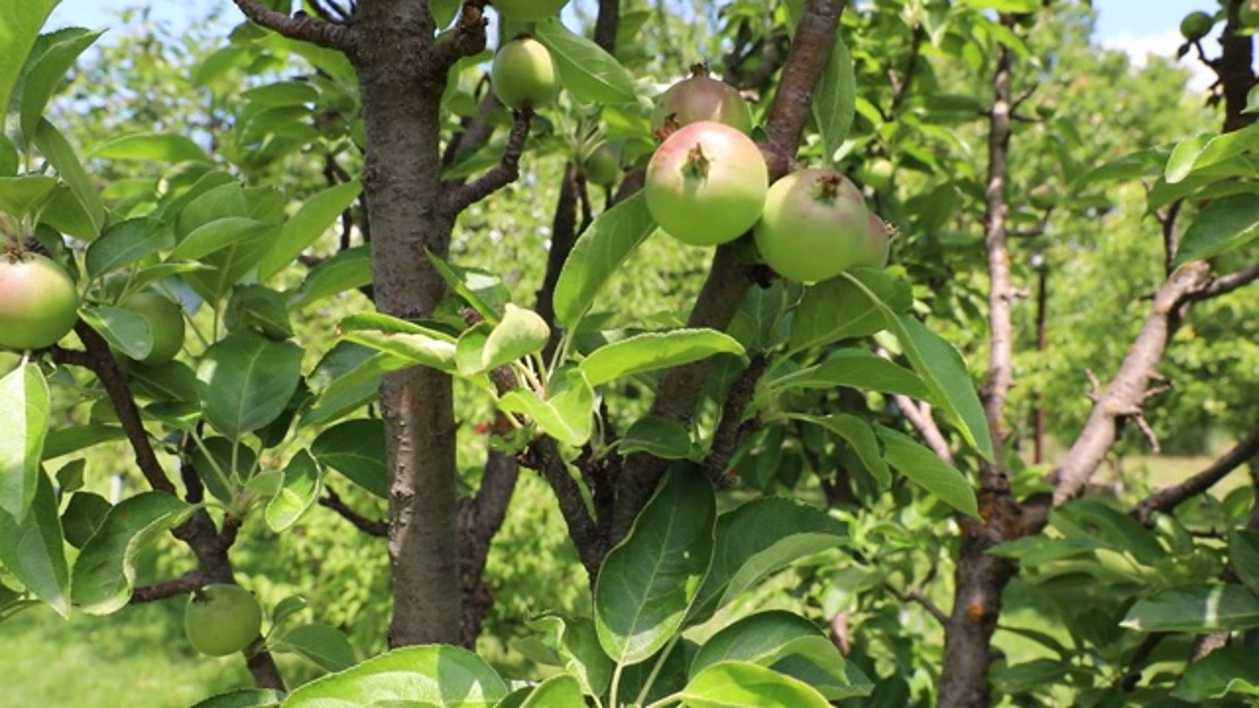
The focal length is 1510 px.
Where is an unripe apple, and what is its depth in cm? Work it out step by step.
Position in the image: (707, 183)
Endpoints: (667, 233), (744, 136)
Span in the image = √((744 - 667)² + (233 - 136)²) = 124 px
True span ≈ 4.6 cm
Distance = focal length × true span / span in the image = 1510 × 4.6 / 124 = 56.0 cm
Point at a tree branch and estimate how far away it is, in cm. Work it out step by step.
Position in the image: (1128, 382)
Endpoints: (1057, 504), (1199, 262)
Span in the image = √((1199 - 1057)² + (504 - 262)²) = 281 px
True span ≈ 20.6 cm
Distance = focal length × true span / span in the image = 1510 × 20.6 / 281 = 110.7 cm
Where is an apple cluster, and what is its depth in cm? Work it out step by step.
Position in the image: (742, 193)
Endpoints: (654, 126), (882, 266)
Span in the image = √((882 - 654)² + (266 - 126)²) = 268 px
True span ≈ 10.1 cm
Distance = focal length × true span / span in the image = 1510 × 10.1 / 268 = 56.9 cm
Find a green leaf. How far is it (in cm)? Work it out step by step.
Position in the image: (656, 569)
Endpoints: (616, 661), (699, 471)
Span in the image = √((699 - 616)² + (661 - 471)²) = 207 px
True span ≈ 8.7 cm
Distance = focal length × true span / span in the image = 1510 × 8.7 / 207 = 63.5 cm
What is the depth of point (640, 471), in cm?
67.1
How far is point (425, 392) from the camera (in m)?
0.68
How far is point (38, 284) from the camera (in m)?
0.63
